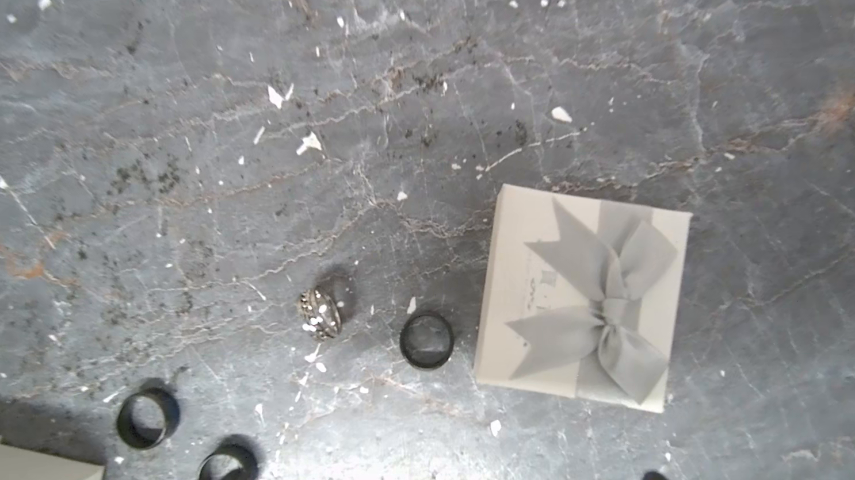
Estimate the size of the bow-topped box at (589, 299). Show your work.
Actual size ≈ 7.6 cm
Endpoints: (485, 284), (676, 313)
Apparent size = √((676 − 485)² + (313 − 284)²) = 193 px
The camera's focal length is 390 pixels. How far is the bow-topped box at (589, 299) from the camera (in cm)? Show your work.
Distance from the camera = focal length × actual size ÷ apparent size = 390 × 7.6 ÷ 193 = 15.4 cm
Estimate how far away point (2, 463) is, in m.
0.160
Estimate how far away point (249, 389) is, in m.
0.171
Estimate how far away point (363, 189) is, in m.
0.171
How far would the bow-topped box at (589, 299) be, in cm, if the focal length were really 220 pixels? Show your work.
Distance from the camera = focal length × actual size ÷ apparent size = 220 × 7.6 ÷ 193 = 8.7 cm
